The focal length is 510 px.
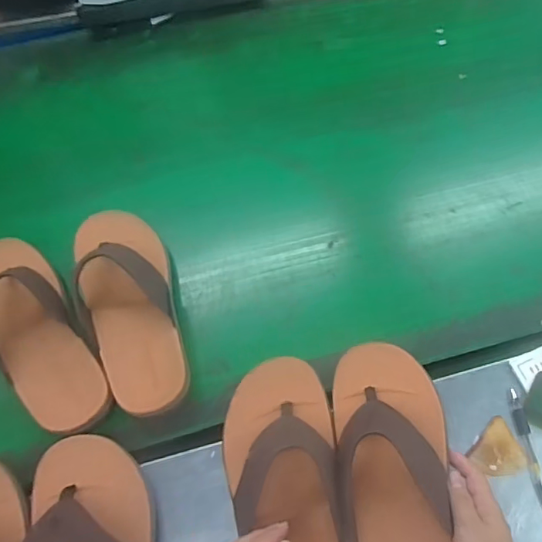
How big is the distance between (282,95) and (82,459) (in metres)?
0.596

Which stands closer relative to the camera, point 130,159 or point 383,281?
point 383,281

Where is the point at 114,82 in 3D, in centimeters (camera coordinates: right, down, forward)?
(-23.8, -29.4, 92.4)

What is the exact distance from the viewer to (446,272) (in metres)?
0.639

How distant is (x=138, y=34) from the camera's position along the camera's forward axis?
3.165ft

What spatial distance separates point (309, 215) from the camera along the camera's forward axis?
72.3 centimetres

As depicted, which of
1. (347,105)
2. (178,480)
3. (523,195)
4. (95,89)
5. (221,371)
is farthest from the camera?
(95,89)

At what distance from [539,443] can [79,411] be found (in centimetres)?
49.2

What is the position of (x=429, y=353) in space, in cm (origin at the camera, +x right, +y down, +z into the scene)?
(18.9, 9.9, 58.1)

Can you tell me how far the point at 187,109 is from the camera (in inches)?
34.17

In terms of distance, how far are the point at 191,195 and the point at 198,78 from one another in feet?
0.738

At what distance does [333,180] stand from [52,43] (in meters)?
0.555

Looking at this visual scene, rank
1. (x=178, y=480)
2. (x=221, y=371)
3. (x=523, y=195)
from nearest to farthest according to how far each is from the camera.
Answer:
(x=178, y=480)
(x=221, y=371)
(x=523, y=195)

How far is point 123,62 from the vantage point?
3.081 feet

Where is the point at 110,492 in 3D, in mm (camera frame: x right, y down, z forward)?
(-149, 213, 500)

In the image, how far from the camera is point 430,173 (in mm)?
733

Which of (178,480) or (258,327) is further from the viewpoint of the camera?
(258,327)

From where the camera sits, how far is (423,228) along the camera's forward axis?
68.0 cm

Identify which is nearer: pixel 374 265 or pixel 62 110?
pixel 374 265

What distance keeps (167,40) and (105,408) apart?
0.640m

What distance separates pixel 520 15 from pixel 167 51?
61.5 centimetres

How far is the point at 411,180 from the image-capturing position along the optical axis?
0.733 metres

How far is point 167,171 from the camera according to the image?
81.7 centimetres
